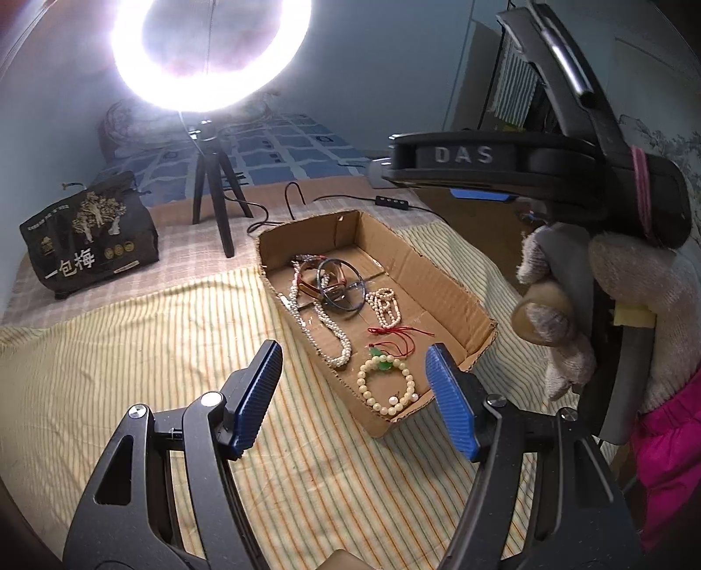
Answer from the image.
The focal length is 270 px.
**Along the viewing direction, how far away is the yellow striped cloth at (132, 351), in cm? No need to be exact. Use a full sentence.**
The camera is separated from the yellow striped cloth at (132, 351) by 23 centimetres.

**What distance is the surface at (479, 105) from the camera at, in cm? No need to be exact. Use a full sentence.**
From the lens, the surface at (479, 105) is about 179 centimetres away.

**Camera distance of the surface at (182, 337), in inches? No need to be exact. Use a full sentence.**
From where the picture was taken, the surface at (182, 337) is about 10 inches away.

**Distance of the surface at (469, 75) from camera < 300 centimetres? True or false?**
True.

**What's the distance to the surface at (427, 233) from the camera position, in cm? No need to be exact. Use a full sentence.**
In camera coordinates, the surface at (427, 233) has a depth of 47 centimetres.

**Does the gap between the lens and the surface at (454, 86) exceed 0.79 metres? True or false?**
True.

